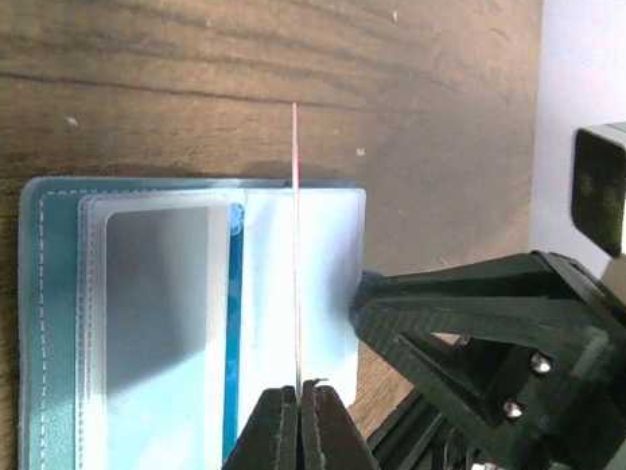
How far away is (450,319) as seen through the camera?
0.610 feet

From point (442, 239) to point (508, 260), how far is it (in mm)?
155

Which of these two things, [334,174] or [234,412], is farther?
[334,174]

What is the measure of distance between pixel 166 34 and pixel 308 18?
0.254ft

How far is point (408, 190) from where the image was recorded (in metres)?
0.310

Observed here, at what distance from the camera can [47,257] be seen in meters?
0.111

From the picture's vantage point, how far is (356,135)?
0.246m

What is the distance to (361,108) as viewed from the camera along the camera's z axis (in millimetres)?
249

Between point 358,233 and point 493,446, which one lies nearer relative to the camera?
point 493,446

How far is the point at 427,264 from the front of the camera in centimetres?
35.2

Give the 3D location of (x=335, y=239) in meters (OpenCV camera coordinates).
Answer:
(0.009, 0.002, 0.203)

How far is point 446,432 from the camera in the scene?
0.394 meters

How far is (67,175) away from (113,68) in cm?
3.0

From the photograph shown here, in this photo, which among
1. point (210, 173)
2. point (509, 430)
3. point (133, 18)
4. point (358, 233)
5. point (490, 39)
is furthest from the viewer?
point (490, 39)

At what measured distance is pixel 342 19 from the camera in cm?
22.6

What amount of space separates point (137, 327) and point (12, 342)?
2.8cm

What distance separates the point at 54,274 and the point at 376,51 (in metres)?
0.194

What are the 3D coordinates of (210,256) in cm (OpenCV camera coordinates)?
(-3.0, 0.6, 15.2)

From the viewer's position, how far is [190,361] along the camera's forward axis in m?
0.149

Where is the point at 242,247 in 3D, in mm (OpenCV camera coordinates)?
(-22, 4, 165)

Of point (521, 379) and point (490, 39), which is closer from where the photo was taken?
point (521, 379)

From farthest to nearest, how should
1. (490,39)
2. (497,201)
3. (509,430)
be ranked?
1. (497,201)
2. (490,39)
3. (509,430)

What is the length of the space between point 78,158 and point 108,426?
65 mm
